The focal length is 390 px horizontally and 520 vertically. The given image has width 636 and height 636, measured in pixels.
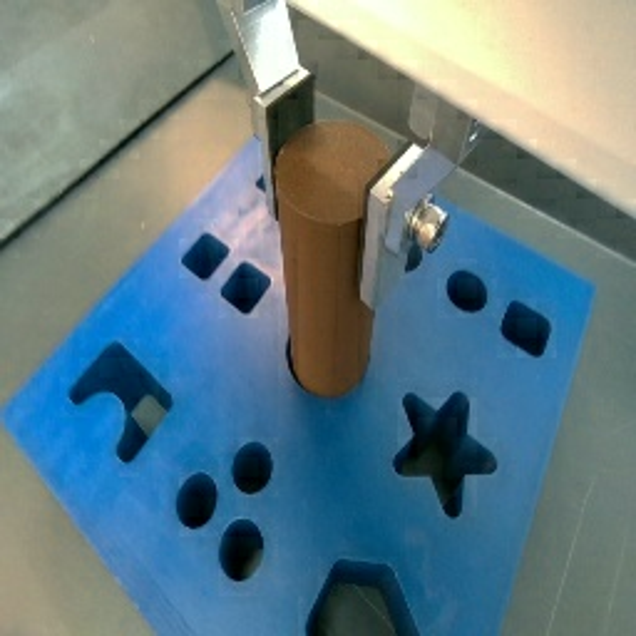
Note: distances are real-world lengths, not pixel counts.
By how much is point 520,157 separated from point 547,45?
265mm

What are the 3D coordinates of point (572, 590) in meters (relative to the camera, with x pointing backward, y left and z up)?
(-0.196, -0.133, -0.104)

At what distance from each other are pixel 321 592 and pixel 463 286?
148 mm

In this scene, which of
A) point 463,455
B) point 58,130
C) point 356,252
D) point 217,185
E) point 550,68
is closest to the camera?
point 550,68

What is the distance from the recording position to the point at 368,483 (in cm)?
17.2

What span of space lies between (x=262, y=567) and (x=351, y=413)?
0.07 m

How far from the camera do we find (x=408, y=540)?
6.36 inches

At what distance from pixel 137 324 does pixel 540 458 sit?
0.21 metres

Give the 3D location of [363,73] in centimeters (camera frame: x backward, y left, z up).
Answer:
(-35.7, -4.9, 17.0)

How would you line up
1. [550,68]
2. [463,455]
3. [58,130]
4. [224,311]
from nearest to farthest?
[550,68] → [463,455] → [224,311] → [58,130]

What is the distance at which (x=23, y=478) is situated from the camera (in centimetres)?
23.0

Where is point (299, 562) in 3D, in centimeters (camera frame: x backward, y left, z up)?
(-15.9, 0.5, -7.6)

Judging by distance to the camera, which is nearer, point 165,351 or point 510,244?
point 165,351

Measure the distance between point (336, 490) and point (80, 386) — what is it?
5.52 inches

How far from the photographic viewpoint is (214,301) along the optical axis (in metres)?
0.22

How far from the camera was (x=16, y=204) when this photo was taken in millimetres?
309

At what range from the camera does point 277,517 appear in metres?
0.17

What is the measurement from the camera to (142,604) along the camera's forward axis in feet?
0.51

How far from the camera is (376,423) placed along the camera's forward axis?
0.604 feet

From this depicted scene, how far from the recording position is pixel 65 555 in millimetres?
212

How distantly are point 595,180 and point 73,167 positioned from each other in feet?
1.23

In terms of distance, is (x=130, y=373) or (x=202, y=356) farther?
(x=130, y=373)
